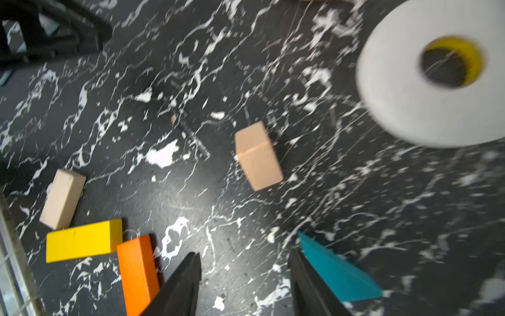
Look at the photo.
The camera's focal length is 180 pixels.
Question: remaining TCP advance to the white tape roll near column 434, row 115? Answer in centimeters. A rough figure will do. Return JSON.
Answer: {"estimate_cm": 7}

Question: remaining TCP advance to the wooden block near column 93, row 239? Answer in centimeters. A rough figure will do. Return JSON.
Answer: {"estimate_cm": 7}

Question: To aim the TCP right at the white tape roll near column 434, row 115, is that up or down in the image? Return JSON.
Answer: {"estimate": "up"}

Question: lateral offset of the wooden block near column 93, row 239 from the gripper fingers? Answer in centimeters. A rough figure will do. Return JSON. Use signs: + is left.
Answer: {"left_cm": 16}

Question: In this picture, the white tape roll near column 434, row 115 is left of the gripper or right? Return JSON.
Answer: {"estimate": "right"}

